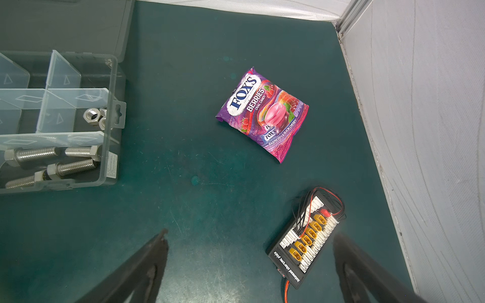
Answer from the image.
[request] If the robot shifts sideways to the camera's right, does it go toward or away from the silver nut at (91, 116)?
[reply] away from
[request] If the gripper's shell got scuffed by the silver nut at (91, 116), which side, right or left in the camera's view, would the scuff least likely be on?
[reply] right
